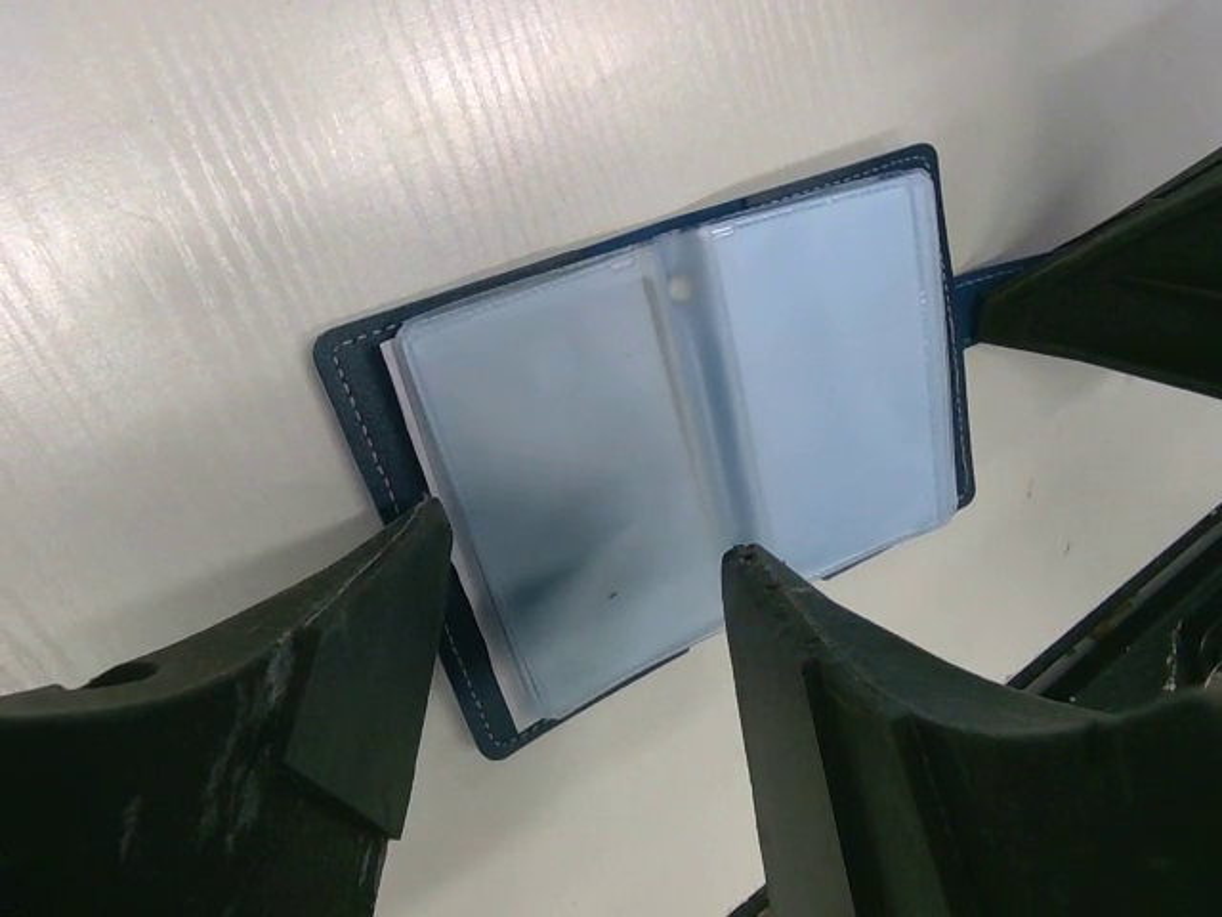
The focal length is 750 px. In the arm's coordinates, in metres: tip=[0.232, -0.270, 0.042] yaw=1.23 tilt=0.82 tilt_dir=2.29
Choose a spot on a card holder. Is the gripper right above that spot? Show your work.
Card holder: at (701, 383)
Where the gripper would land: (549, 540)
Error right in the image ~ 0.037 m
Error up in the image ~ 0.033 m
Image right, in the arm's axes = (cos(yaw), sin(yaw)) = (cos(1.23), sin(1.23)) = (0.334, 0.942)
Image up, in the arm's axes = (-sin(yaw), cos(yaw)) = (-0.942, 0.334)
Move = error right * image right + error up * image up = 0.037 * (0.334, 0.942) + 0.033 * (-0.942, 0.334) = (-0.019, 0.046) m
Target = tip + move = (0.232, -0.270) + (-0.019, 0.046) = (0.213, -0.224) m
Distance to move = sqrt((-0.019)**2 + 0.046**2) = 0.050 m
Lined up (within 0.02 m)? 0.050 >= 0.02, so no
